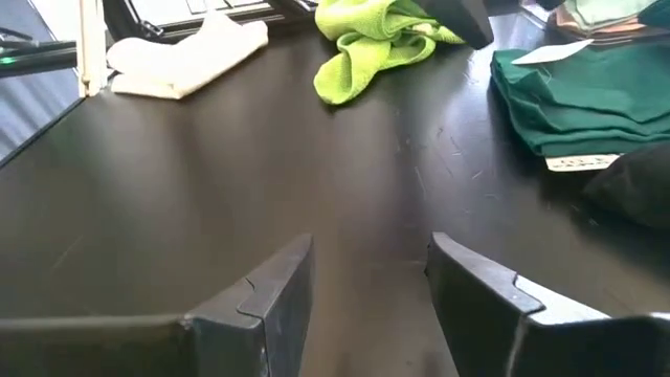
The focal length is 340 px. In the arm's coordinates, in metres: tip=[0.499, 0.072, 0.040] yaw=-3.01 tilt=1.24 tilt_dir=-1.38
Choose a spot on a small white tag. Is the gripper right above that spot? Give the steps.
Small white tag: pixel (550, 52)
Where the gripper would land: (385, 317)
Gap right in the image ≈ 0.130 m
Gap up in the image ≈ 0.167 m
Image right, in the arm's axes = (cos(yaw), sin(yaw)) = (cos(-3.01), sin(-3.01)) = (-0.991, -0.131)
Image up, in the arm's axes = (-sin(yaw), cos(yaw)) = (0.131, -0.991)
Move = gap right × image right + gap up × image up = 0.130 × (-0.991, -0.131) + 0.167 × (0.131, -0.991) = (-0.107, -0.183) m
New position = tip + move = (0.499, 0.072) + (-0.107, -0.183) = (0.392, -0.111) m
Length of the move = √((-0.107)² + (-0.183)²) = 0.212 m
Lined up (within 0.02 m)? 0.212 ≥ 0.02, so no
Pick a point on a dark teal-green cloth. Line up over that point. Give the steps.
Dark teal-green cloth: pixel (587, 100)
Where the gripper would land: (385, 317)
Gap right in the image ≈ 0.128 m
Gap up in the image ≈ 0.112 m
Image right, in the arm's axes = (cos(yaw), sin(yaw)) = (cos(-3.01), sin(-3.01)) = (-0.991, -0.131)
Image up, in the arm's axes = (-sin(yaw), cos(yaw)) = (0.131, -0.991)
Move = gap right × image right + gap up × image up = 0.128 × (-0.991, -0.131) + 0.112 × (0.131, -0.991) = (-0.112, -0.128) m
New position = tip + move = (0.499, 0.072) + (-0.112, -0.128) = (0.387, -0.056) m
Length of the move = √((-0.112)² + (-0.128)²) = 0.170 m
Lined up before the move (within 0.02 m)? 0.170 ≥ 0.02, so no
